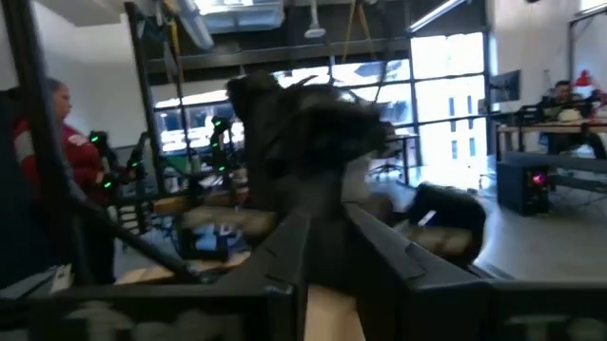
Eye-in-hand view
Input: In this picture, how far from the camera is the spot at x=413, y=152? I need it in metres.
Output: about 4.859 metres
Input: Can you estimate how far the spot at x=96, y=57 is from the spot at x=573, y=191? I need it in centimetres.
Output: about 545.1 centimetres
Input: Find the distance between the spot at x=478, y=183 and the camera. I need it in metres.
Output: about 3.766 metres
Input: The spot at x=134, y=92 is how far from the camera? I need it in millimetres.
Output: about 3748 millimetres
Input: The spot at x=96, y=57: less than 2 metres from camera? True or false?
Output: false
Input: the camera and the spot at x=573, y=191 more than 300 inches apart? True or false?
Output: false
